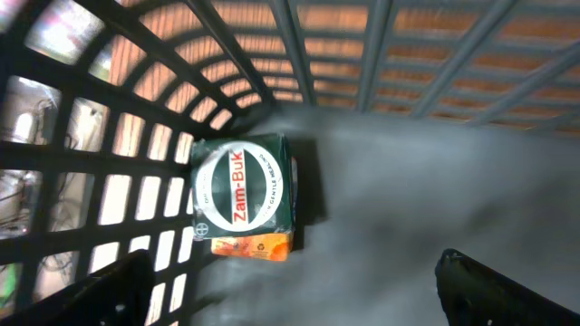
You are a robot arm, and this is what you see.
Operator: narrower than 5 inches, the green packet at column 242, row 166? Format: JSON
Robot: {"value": true}
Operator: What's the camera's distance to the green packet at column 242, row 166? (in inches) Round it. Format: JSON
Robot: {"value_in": 7}
